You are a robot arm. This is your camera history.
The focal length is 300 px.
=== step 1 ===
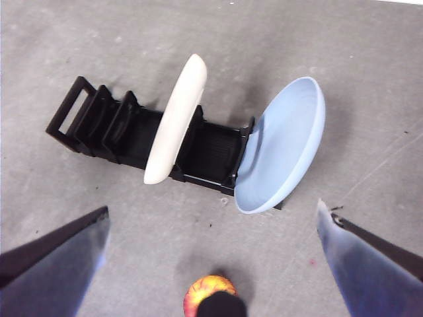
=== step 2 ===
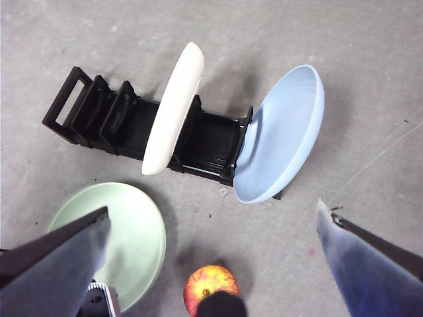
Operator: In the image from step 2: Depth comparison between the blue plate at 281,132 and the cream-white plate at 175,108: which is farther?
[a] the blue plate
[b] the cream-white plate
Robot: [a] the blue plate
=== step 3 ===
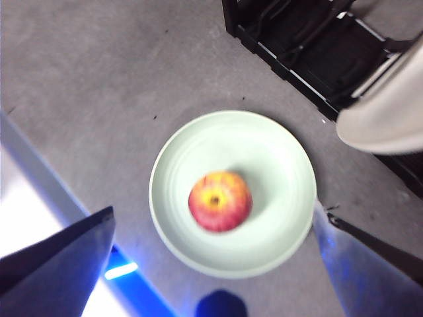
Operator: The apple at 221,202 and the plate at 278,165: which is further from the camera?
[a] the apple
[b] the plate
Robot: [b] the plate
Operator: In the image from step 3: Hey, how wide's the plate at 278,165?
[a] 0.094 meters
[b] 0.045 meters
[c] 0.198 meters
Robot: [c] 0.198 meters
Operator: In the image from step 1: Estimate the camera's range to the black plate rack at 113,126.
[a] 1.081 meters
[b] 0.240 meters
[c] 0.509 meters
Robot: [c] 0.509 meters
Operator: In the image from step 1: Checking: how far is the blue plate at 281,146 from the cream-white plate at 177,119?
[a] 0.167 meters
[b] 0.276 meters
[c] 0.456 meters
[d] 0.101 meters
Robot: [a] 0.167 meters
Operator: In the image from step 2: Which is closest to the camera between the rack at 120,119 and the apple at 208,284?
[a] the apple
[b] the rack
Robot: [a] the apple
